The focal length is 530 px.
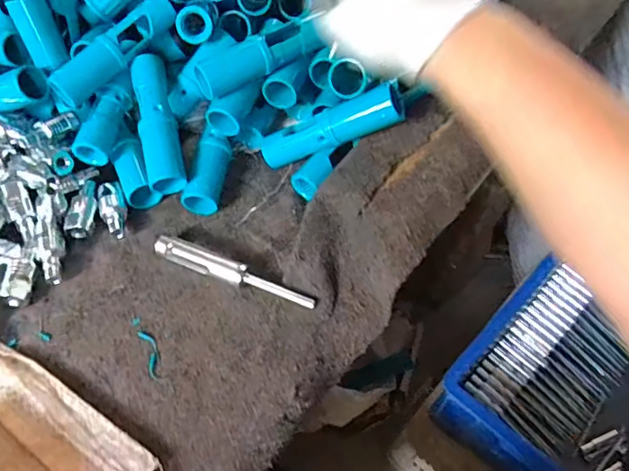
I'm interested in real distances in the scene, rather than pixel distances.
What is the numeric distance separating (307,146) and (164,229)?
0.14 metres

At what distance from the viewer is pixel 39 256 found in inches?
15.59

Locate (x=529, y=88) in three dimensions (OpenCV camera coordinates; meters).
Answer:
(0.114, -0.078, 0.286)

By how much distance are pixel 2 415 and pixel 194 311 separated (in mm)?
143

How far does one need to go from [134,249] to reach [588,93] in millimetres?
330

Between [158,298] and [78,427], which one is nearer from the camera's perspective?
[78,427]

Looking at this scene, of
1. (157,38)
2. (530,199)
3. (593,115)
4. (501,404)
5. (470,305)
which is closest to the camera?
(593,115)

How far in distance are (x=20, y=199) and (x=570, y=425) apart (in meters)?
0.64

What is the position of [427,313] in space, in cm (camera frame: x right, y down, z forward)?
(20.2, 13.9, 95.3)

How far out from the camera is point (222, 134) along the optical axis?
0.45 metres

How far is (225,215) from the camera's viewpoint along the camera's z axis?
0.44 m

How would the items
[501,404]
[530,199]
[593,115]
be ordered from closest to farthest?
1. [593,115]
2. [530,199]
3. [501,404]

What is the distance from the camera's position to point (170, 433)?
340 mm

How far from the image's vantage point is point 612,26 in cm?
75.9

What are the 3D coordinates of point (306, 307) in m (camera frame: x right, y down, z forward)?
(-0.006, 0.052, 0.380)

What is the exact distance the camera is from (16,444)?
0.34 meters

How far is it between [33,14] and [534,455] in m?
0.60

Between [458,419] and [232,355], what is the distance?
0.36 meters

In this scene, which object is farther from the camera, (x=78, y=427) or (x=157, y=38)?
(x=157, y=38)

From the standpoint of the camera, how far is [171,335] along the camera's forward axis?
0.38m

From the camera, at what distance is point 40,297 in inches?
15.66

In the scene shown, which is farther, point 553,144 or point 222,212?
point 222,212

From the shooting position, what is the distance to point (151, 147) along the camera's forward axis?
1.379ft
